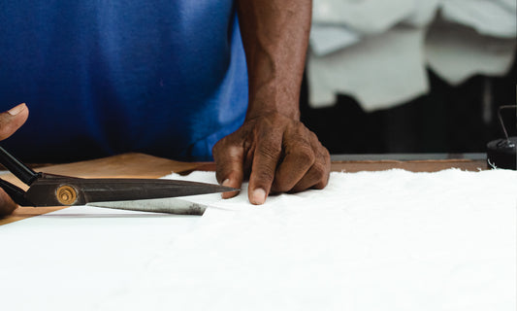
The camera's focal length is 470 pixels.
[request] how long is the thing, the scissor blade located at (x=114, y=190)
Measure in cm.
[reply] Around 18.0 cm long.
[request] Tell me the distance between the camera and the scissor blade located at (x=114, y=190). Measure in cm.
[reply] The scissor blade located at (x=114, y=190) sits about 40.4 cm away.
